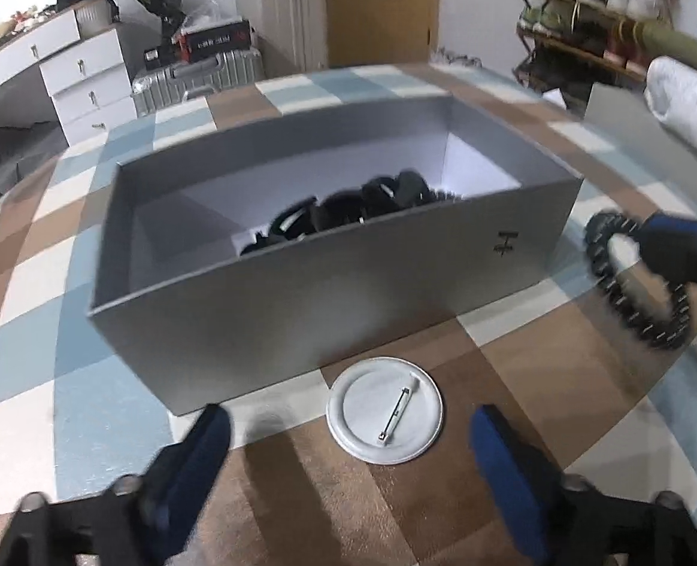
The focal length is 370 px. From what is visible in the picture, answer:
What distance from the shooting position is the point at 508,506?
72 millimetres

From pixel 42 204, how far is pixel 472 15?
2222 millimetres

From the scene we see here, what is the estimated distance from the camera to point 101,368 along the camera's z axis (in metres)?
0.140

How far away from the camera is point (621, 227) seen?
0.325ft

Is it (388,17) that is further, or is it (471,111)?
(388,17)

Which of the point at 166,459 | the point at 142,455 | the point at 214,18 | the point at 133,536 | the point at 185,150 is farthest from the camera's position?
the point at 214,18

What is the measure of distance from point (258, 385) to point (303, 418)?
0.84 inches

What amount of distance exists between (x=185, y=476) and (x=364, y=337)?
8.5 cm

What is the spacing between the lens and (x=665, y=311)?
15.8 cm

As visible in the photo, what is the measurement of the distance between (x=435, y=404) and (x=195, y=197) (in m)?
0.145

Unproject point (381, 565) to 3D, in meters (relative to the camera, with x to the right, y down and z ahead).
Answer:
(0.010, 0.088, 0.090)

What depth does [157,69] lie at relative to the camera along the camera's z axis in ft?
3.362

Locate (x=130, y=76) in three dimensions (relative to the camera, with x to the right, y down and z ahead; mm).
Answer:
(-862, -846, 1112)

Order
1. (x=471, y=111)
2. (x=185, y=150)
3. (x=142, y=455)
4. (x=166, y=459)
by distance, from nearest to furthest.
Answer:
(x=166, y=459), (x=142, y=455), (x=185, y=150), (x=471, y=111)

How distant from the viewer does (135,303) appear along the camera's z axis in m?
0.085

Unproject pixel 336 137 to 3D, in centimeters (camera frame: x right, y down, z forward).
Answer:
(-0.6, -7.5, 18.0)

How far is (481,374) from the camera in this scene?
138 millimetres

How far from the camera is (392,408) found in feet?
0.414

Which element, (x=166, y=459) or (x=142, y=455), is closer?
(x=166, y=459)

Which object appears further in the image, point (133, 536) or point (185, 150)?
point (185, 150)

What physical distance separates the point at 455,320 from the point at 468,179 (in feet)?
0.298

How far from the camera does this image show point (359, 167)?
0.197 m

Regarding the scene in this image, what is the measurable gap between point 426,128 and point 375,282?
12.4 cm
